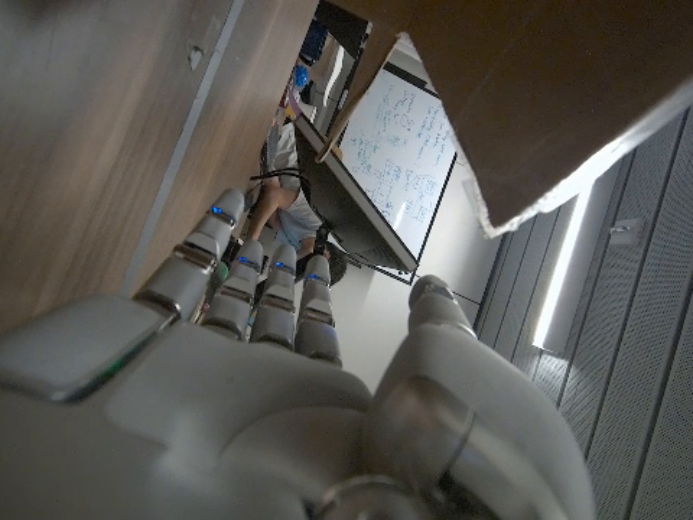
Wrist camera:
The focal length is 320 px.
Q: Tell me if the spot at (178, 471) is farther away than the spot at (443, 93).
A: No.
Q: Tell me if the spot at (7, 312) is farther away than the spot at (283, 213).
A: No.
Q: Tell me if the spot at (100, 217) is farther away than the spot at (100, 117).
A: Yes.
Q: Tell me the distance from the viewpoint to the spot at (31, 280).
A: The spot at (31, 280) is at a depth of 15.7 cm.
Q: Straight-line distance, the spot at (283, 213) to the spot at (7, 312)?
A: The actual distance between the spot at (283, 213) and the spot at (7, 312) is close to 143.8 cm.
